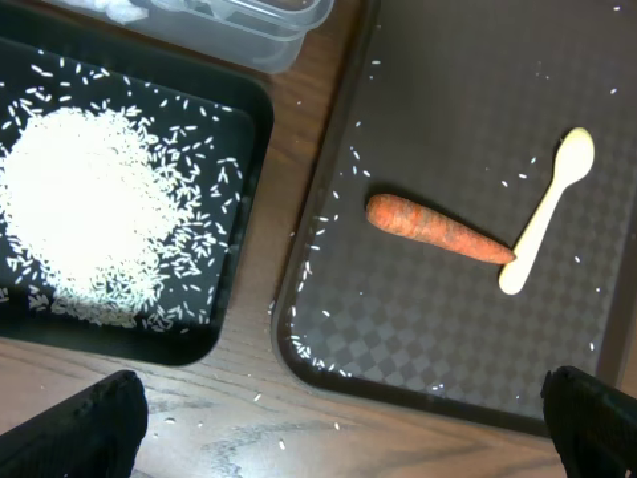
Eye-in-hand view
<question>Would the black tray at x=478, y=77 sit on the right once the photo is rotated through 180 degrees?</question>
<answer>No.</answer>
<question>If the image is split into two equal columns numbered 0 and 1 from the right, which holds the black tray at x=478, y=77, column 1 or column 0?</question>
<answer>Column 0.</answer>
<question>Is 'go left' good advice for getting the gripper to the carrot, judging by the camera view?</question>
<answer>No.</answer>
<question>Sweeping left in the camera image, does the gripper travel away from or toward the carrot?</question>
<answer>Away from.</answer>
